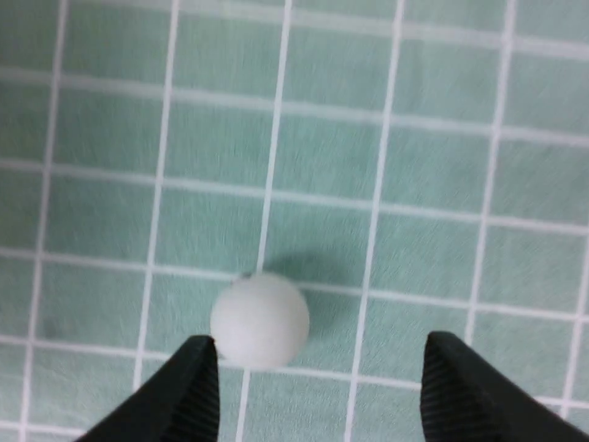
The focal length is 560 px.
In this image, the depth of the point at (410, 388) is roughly 10 inches.
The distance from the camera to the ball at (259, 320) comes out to 9 inches.
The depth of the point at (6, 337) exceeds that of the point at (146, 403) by 7 inches.
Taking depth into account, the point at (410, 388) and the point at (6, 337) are 7 inches apart.
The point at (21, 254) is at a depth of 10 inches.
